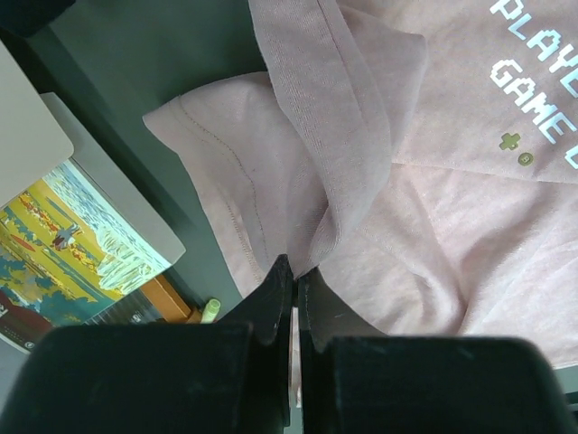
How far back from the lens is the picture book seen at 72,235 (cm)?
22.9 centimeters.
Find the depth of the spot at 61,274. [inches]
9.8 inches.
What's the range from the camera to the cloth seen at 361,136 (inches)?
4.9 inches.
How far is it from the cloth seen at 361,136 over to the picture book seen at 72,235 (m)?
0.203 meters.
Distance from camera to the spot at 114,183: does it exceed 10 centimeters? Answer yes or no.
Yes.
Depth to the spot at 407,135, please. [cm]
20.8 centimeters.
